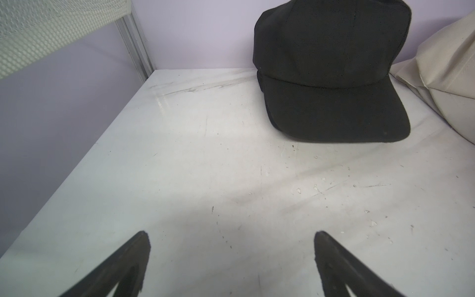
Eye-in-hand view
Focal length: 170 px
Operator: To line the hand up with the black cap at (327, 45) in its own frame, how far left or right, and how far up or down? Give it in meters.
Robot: 0.112 meters to the right, 0.098 meters up
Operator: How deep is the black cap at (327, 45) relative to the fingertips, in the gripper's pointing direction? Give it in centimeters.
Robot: 16.6 centimeters
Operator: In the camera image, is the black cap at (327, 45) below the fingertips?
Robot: no
